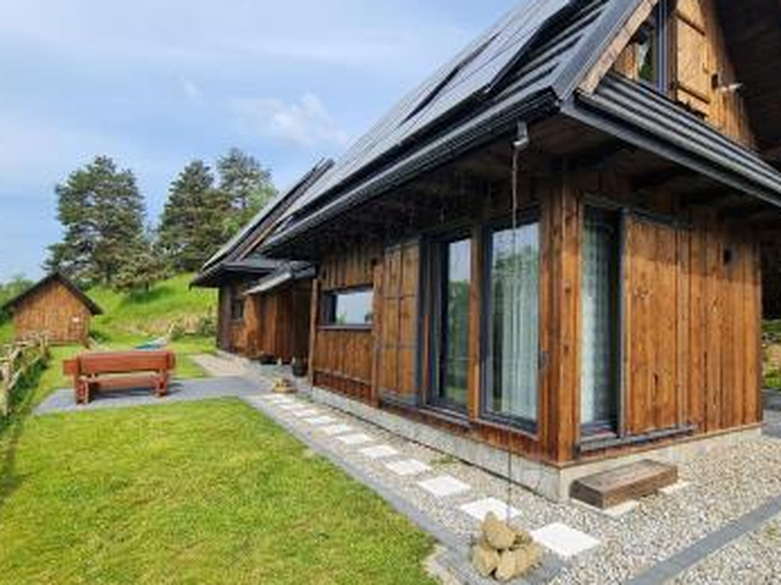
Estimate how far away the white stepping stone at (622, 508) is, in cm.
397.9
